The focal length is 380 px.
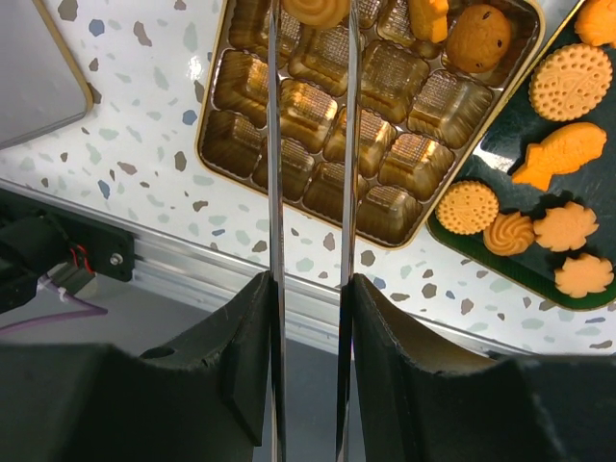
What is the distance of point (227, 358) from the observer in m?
0.073

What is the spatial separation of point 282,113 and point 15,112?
27.7 cm

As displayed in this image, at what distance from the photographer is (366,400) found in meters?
0.107

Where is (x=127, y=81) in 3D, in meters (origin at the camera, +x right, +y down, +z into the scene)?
(-0.165, -0.136, 0.329)

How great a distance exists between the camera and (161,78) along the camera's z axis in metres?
0.321

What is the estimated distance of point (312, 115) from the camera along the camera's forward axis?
0.296 meters

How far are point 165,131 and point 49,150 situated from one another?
0.141 m

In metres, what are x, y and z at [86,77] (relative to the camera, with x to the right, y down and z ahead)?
(-0.205, -0.143, 0.335)

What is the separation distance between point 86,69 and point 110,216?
15.2 centimetres

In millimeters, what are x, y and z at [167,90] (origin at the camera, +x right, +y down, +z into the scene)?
(-128, -127, 326)

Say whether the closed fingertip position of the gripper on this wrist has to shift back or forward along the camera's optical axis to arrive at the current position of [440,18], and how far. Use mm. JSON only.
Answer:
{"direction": "forward", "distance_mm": 56}

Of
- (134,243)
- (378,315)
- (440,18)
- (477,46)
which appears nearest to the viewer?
(378,315)

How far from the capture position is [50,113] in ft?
1.175

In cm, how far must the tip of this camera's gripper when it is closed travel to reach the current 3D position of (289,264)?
24.9

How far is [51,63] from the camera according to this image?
331 mm

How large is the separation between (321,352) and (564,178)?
0.305 m

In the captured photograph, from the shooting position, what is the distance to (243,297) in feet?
0.374

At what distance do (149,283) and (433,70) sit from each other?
0.380 meters

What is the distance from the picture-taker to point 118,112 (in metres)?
0.346

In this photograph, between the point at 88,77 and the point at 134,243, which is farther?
the point at 134,243

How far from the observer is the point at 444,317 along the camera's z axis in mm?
391

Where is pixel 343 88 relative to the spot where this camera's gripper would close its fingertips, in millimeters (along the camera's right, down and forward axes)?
(21, -127, 126)

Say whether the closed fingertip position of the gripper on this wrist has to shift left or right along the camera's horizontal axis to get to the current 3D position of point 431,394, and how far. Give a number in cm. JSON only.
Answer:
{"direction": "right", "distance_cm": 1.7}

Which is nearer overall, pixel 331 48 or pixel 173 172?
pixel 331 48

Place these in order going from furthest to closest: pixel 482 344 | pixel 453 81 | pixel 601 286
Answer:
pixel 482 344 > pixel 601 286 > pixel 453 81

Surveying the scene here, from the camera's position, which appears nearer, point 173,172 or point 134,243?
point 173,172

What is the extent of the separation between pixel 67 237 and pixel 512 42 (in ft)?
1.508
